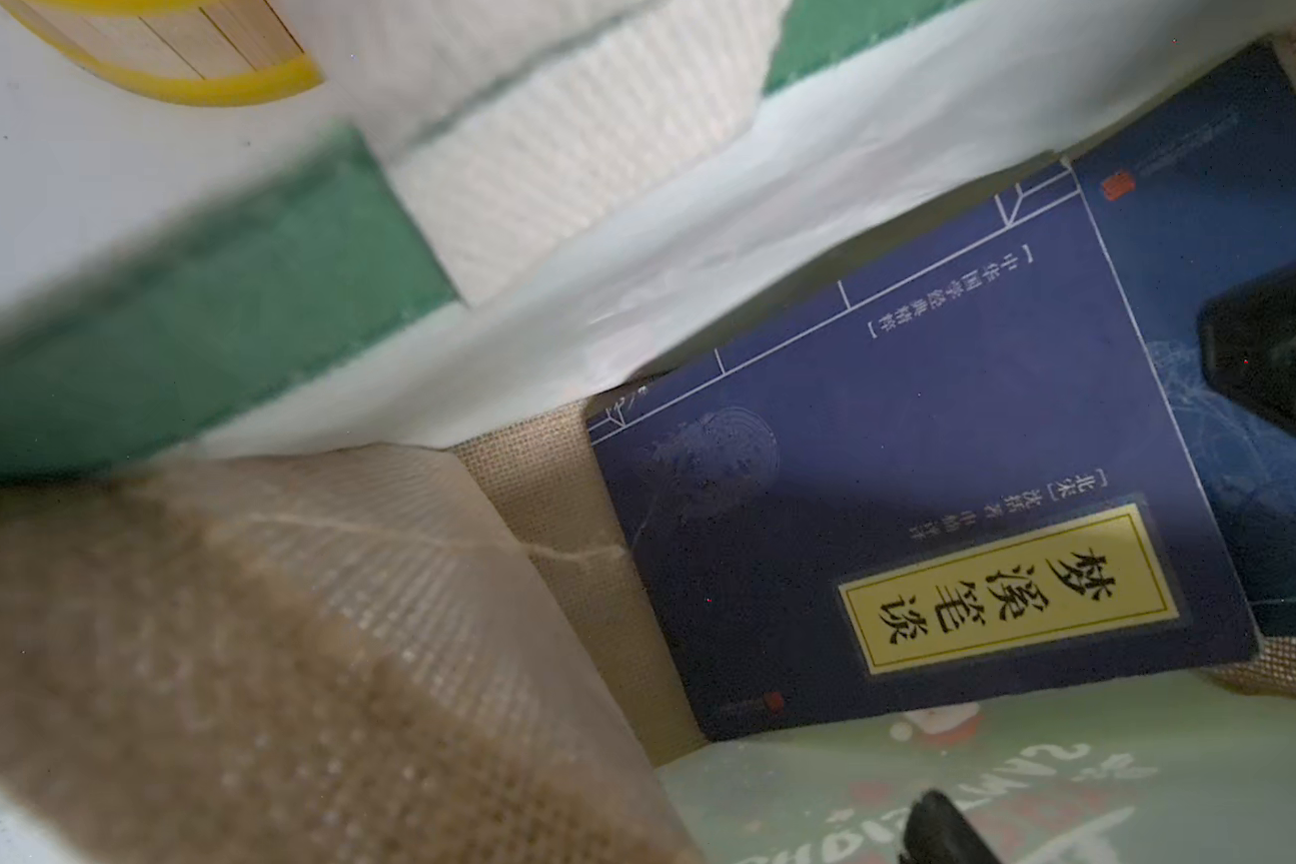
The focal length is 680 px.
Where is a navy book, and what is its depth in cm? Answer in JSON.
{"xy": [916, 520], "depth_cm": 20.7}
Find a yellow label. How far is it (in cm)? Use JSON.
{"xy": [1056, 583], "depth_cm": 19.4}
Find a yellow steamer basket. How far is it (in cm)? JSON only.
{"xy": [169, 23], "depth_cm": 21.7}
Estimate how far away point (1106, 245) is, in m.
0.170
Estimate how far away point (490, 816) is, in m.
0.073
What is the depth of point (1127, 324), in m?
0.172
